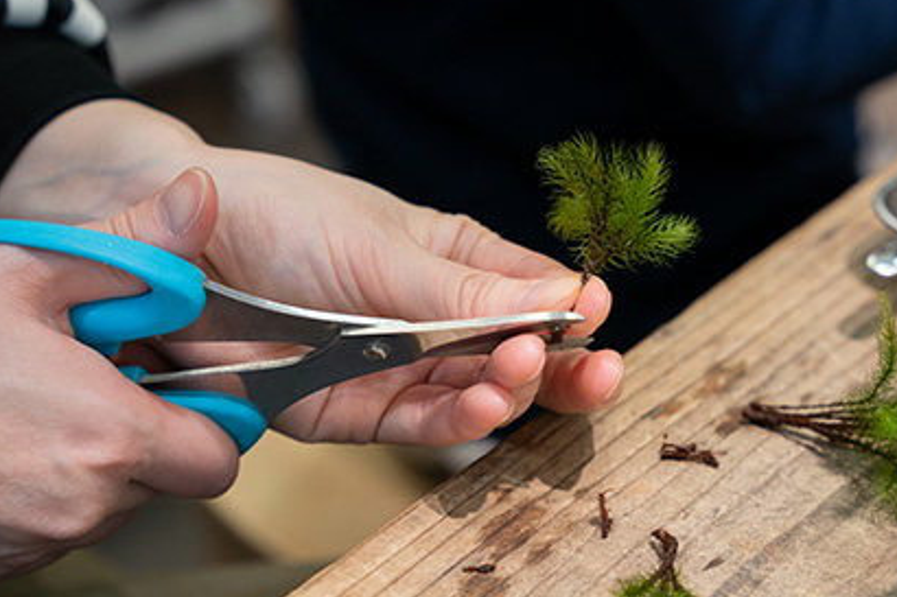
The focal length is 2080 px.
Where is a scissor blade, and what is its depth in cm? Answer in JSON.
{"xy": [373, 353], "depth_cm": 52.8}
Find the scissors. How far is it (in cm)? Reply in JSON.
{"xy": [243, 324], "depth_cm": 53.0}
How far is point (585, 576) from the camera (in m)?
0.488
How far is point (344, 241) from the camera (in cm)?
55.3
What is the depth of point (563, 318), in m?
0.520
